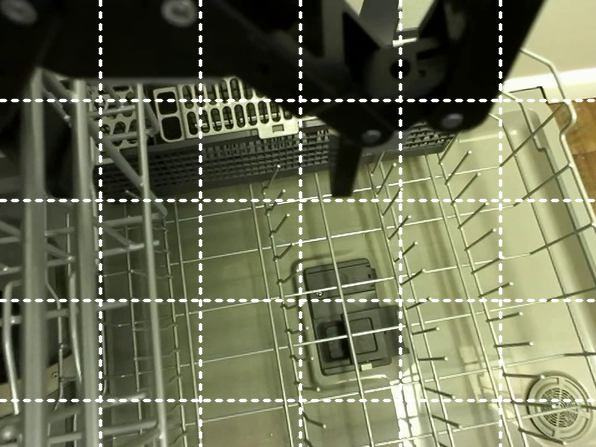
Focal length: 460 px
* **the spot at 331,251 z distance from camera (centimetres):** 59.0
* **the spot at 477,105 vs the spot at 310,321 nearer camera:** spot at 477,105
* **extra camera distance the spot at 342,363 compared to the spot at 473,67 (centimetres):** 48.3
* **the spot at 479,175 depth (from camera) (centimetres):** 66.8
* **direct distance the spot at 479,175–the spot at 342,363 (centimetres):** 33.6
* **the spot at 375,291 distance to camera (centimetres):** 61.2
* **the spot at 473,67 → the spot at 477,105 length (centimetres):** 1.4
